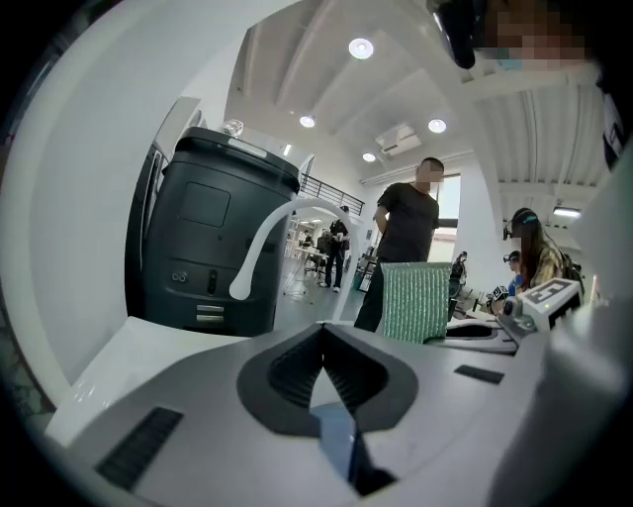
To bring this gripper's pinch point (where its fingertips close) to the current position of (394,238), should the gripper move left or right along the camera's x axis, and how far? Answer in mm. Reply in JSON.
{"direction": "right", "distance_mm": 506}

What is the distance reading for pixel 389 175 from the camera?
17.279ft

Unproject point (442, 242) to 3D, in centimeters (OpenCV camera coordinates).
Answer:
(380.7, -27.0, 387.1)

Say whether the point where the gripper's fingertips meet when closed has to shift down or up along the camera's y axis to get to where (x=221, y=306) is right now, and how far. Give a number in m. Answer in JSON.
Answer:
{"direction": "down", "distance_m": 0.156}

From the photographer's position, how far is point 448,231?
3698 millimetres

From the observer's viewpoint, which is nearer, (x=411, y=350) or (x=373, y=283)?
(x=411, y=350)

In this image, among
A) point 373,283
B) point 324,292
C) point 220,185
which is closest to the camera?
point 220,185

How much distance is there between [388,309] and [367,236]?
22.543ft

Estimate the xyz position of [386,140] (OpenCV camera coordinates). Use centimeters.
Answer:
(224.7, -376.9, 414.0)

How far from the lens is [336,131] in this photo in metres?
4.64

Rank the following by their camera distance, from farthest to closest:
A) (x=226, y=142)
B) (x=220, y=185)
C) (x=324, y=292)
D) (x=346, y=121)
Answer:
(x=346, y=121) > (x=324, y=292) > (x=220, y=185) > (x=226, y=142)

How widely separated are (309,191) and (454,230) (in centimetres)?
522.5

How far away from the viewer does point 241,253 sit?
0.51 metres

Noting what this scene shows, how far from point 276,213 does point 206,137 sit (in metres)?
0.44

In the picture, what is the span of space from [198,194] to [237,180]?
14.3 cm

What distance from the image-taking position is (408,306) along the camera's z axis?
0.16 m

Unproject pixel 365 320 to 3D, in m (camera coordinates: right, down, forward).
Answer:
(0.359, 0.552, 1.092)

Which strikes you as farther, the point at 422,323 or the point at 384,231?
the point at 384,231

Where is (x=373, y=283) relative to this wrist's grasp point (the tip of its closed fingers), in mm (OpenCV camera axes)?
(387, 191, 947)

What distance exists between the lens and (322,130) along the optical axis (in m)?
4.80

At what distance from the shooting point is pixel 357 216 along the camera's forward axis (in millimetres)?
6945

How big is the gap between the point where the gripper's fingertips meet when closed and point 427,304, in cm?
12.2

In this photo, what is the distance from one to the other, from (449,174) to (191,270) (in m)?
5.60

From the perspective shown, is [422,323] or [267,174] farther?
[267,174]

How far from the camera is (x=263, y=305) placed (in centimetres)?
58.8

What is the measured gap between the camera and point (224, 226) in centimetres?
45.7

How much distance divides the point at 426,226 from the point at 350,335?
114.3 cm
